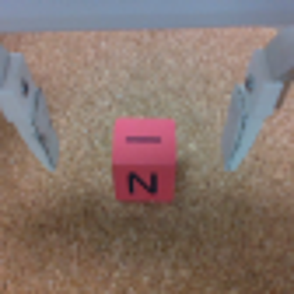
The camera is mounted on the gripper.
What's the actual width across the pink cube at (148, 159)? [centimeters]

2.9

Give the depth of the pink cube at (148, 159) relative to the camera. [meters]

0.181

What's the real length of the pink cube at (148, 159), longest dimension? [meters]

0.045

